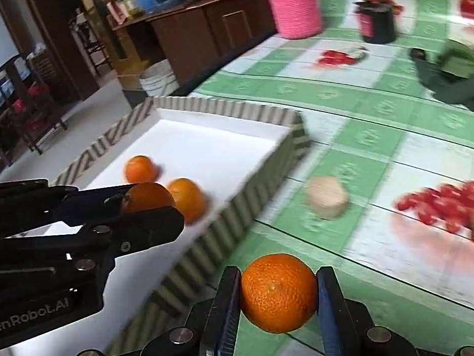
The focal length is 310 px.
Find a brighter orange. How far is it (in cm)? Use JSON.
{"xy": [278, 292], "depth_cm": 10.4}
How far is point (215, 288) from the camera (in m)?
0.198
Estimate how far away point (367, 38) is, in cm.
40.9
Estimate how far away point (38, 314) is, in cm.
7.0
